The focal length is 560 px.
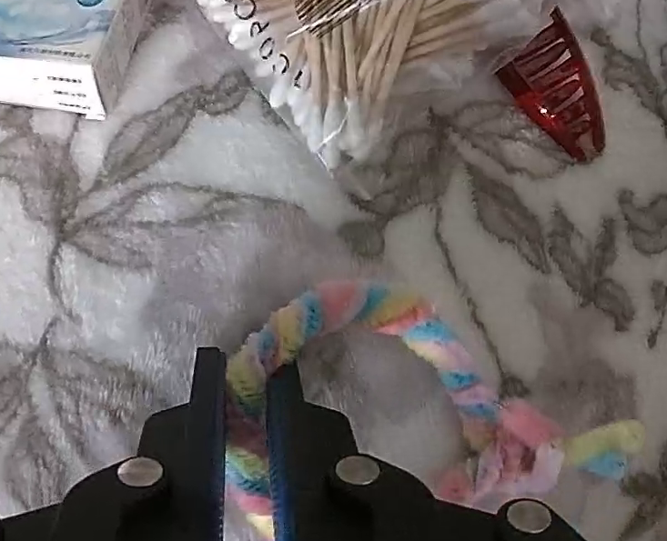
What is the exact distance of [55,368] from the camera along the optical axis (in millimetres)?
133

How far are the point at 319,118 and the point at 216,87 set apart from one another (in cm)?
3.6

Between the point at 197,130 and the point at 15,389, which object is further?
the point at 197,130

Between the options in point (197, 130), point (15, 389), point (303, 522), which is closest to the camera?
point (303, 522)

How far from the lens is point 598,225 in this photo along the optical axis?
17.2 centimetres

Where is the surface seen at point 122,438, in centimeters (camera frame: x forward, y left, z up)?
(13.2, 5.2, -4.4)

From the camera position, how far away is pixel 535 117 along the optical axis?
175mm

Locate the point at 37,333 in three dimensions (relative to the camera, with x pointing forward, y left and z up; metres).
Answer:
(0.134, 0.077, -0.018)

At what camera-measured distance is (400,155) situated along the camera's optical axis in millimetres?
166

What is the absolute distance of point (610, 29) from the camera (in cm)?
20.1

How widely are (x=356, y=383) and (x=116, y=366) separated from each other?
0.205 ft

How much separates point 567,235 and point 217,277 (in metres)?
0.11

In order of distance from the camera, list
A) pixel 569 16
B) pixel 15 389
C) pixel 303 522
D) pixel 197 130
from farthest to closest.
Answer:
pixel 569 16
pixel 197 130
pixel 15 389
pixel 303 522

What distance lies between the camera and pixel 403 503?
75 mm

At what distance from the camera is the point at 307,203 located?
0.16 metres

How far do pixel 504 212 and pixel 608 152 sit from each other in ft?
0.18

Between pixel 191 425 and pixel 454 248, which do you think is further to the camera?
pixel 454 248

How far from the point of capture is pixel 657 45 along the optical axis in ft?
0.68

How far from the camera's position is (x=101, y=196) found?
147 millimetres

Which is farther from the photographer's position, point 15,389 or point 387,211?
point 387,211

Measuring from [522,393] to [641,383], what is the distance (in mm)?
47

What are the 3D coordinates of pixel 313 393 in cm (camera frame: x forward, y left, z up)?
(14.3, 0.5, -3.2)
